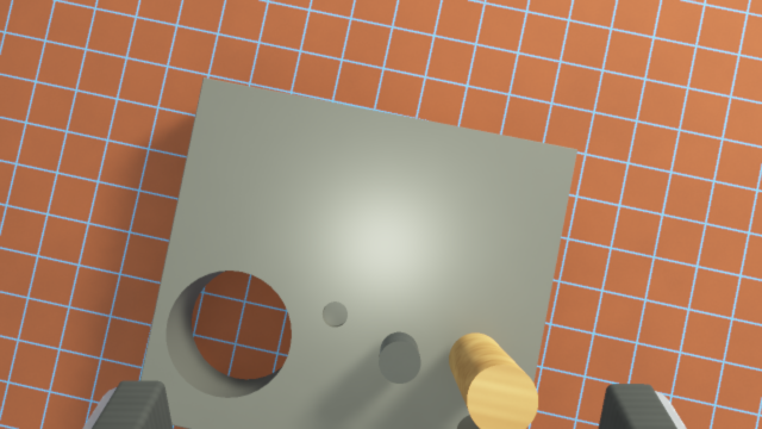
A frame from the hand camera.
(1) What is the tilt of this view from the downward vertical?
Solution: Approximately 2 deg.
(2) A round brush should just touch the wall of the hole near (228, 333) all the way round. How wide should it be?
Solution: Approximately 52mm.
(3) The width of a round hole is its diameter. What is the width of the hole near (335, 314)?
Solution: Approximately 10mm.
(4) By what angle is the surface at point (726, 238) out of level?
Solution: Approximately 0 deg.
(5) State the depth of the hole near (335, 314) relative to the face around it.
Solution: Approximately 5mm.
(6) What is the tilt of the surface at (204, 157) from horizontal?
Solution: Approximately 0 deg.
